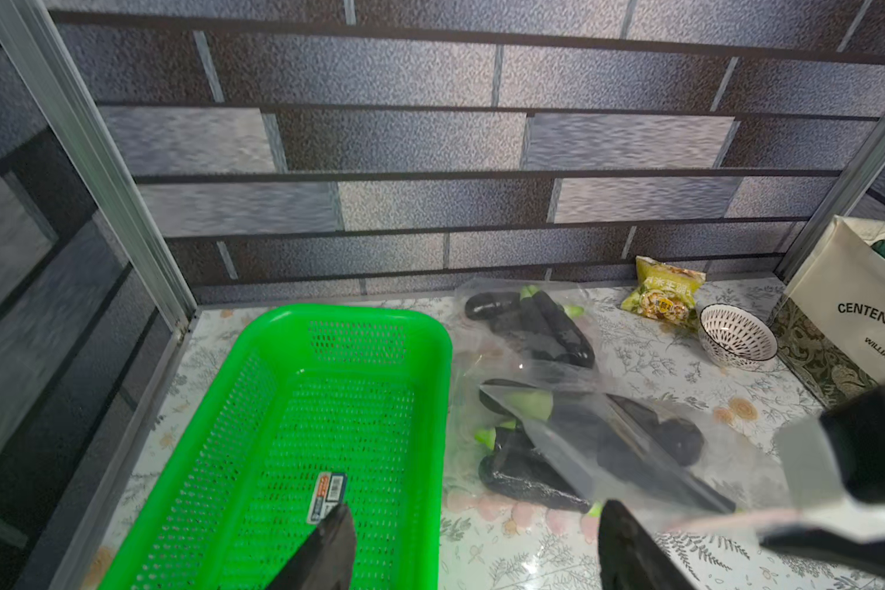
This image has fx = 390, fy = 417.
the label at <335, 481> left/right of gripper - Left
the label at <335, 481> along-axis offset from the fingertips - 26.2 centimeters
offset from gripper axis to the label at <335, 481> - 16.2 centimeters to the left, 30.9 centimeters down
